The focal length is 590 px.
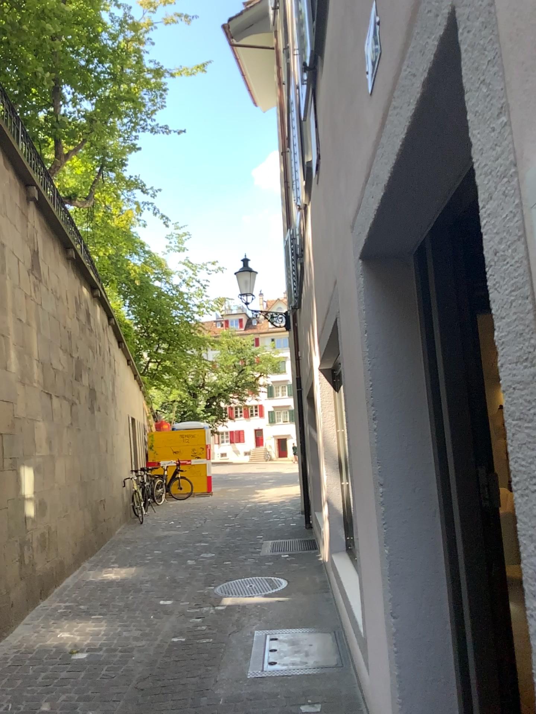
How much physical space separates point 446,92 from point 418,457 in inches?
52.6

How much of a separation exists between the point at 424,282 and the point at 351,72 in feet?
2.65

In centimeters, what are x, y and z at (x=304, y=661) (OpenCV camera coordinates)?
(22, 193, 375)

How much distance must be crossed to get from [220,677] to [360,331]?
253 cm

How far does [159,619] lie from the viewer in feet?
15.6

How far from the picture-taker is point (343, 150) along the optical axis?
266cm

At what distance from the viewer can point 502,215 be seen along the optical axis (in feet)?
2.64

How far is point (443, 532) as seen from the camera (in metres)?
2.07

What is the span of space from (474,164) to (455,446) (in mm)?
1203

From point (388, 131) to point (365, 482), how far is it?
1339 millimetres

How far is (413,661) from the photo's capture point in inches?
80.7

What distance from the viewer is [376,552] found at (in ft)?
7.05

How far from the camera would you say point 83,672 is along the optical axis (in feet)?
12.6

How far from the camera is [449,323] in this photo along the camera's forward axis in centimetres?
202

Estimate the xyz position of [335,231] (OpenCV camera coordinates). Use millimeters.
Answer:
(376, -706, 3393)

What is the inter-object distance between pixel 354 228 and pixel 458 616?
1364 millimetres

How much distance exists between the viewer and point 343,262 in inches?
129

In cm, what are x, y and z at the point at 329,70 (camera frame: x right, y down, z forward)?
(28, -134, 278)
